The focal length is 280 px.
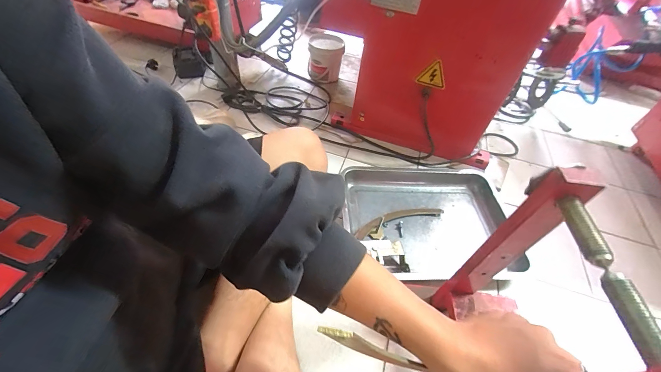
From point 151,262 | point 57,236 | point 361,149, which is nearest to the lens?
point 57,236

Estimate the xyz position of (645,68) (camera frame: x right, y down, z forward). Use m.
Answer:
(1.148, -0.429, 1.035)

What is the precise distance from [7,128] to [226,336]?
1.143 ft

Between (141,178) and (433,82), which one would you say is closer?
(141,178)

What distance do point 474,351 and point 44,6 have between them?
0.387 m

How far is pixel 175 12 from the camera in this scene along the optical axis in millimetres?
1057

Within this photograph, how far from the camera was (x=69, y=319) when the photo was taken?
0.239 meters

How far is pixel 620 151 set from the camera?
0.881m

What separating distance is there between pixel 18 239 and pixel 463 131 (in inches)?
38.44

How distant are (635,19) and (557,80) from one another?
480 mm

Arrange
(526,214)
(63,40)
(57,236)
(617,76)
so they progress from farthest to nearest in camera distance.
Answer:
(617,76), (526,214), (57,236), (63,40)

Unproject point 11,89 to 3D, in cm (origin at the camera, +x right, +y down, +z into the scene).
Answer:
(-18.5, -5.6, 16.4)

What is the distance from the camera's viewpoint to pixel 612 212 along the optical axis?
2.370 feet

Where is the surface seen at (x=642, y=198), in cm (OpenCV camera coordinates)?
(83.8, 3.3, 76.2)

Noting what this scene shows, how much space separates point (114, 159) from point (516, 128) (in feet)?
3.540

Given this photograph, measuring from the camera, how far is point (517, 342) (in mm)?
247

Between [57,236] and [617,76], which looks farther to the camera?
[617,76]

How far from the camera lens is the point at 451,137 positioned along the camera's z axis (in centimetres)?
89.5

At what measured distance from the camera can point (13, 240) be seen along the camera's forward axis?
0.203 meters

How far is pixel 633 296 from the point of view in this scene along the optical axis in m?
0.207

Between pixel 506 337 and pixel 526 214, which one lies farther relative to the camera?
pixel 526 214

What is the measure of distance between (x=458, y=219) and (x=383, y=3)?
51.5 cm

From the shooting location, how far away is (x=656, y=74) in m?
1.038
